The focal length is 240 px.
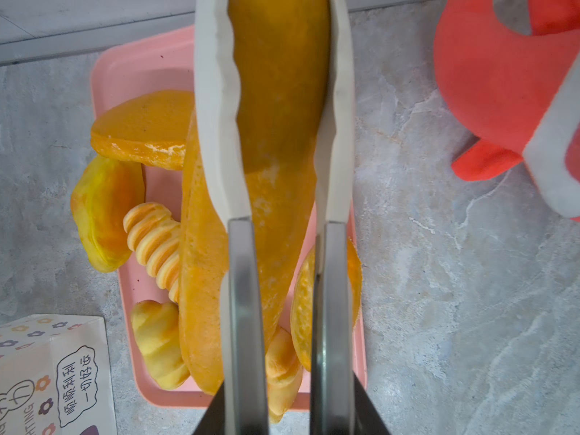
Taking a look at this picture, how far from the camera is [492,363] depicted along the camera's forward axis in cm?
22.7

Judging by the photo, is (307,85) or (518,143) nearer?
(307,85)

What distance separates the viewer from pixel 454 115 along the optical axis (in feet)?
0.717

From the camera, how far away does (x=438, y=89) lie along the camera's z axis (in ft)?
0.723

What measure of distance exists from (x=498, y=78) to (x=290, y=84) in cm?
17.7

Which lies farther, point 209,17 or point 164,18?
point 164,18

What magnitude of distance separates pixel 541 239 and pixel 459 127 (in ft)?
0.391

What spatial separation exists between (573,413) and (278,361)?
279 millimetres

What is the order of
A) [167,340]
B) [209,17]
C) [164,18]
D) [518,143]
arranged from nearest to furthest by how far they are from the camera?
[209,17] → [518,143] → [167,340] → [164,18]

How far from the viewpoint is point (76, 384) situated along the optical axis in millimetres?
273

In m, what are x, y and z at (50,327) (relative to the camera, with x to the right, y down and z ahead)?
(-0.283, 0.120, 0.280)

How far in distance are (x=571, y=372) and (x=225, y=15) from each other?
14.35 inches

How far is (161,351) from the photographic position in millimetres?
216

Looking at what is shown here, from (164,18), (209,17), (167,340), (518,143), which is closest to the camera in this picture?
(209,17)

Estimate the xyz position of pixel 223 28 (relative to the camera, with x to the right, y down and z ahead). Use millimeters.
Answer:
(-20, -52, 76)

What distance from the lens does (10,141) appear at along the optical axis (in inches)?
12.57

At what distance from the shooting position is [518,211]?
22.2 cm

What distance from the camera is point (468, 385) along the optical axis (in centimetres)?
23.0

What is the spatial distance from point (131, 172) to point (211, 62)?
23.1 cm

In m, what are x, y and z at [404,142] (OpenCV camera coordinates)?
(0.109, -0.066, 0.238)

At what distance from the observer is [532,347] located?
8.70 inches

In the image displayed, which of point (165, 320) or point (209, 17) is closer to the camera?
point (209, 17)
